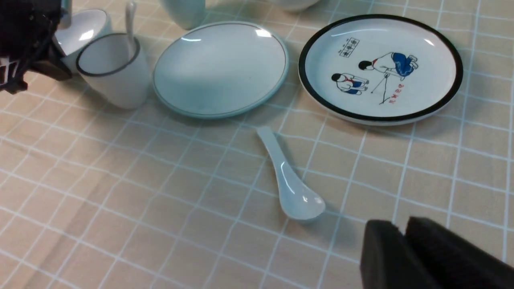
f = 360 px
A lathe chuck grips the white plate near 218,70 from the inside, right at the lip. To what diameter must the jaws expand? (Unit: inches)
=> 6.5
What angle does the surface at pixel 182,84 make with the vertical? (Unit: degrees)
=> 80
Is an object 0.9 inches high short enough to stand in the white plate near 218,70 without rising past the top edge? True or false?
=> false
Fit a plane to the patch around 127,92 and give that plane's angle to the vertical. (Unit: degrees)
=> 15
